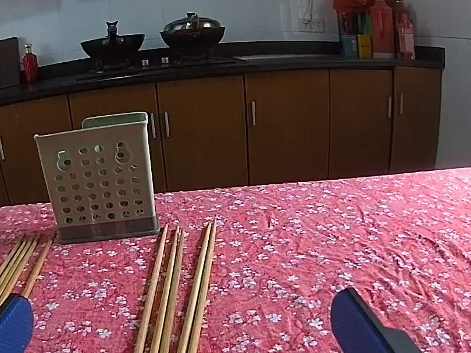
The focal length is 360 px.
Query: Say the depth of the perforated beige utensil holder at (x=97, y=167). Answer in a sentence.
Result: The distance between the lens and the perforated beige utensil holder at (x=97, y=167) is 404 mm.
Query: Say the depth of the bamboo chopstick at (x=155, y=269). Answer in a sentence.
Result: The distance between the lens and the bamboo chopstick at (x=155, y=269) is 364 mm.
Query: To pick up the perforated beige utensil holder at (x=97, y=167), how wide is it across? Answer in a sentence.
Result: The estimated width of the perforated beige utensil holder at (x=97, y=167) is 127 mm.
